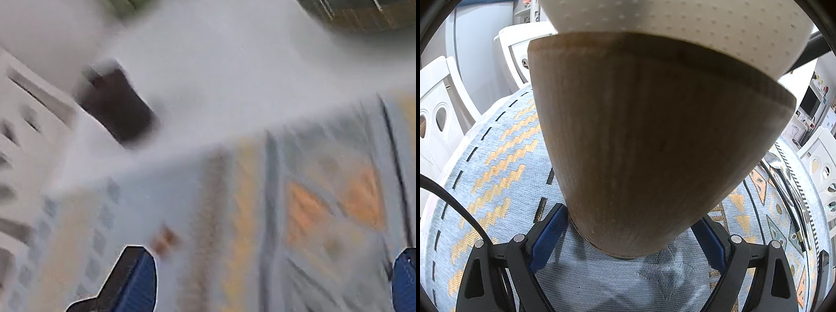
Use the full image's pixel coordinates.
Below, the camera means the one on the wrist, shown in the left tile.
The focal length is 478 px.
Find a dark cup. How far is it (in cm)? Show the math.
Position in the image: (117, 106)
Edge pixels: (86, 72), (149, 135)
Span in pixels = √((149 − 86)² + (135 − 72)²) = 89 px
Physical span ≈ 12.4 cm
Distance = focal length × physical span / span in pixels = 478 × 12.4 / 89 = 66.6 cm
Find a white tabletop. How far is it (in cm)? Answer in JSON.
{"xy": [234, 52], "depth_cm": 69.8}
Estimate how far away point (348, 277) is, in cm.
37.5
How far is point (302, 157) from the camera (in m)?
0.496
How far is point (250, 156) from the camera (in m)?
0.533
